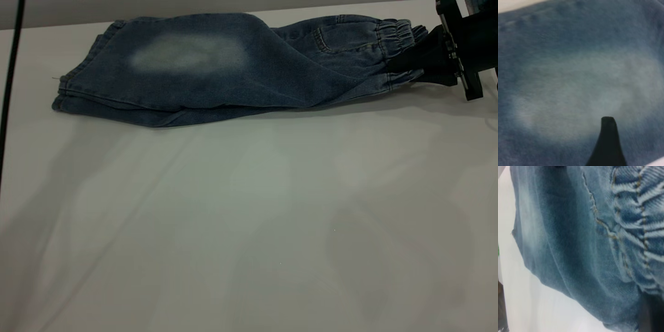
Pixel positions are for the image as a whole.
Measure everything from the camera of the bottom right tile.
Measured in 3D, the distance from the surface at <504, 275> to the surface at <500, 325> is 55.6 inches.
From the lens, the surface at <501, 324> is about 78.5 inches away.
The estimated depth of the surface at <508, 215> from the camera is 25.6 inches.
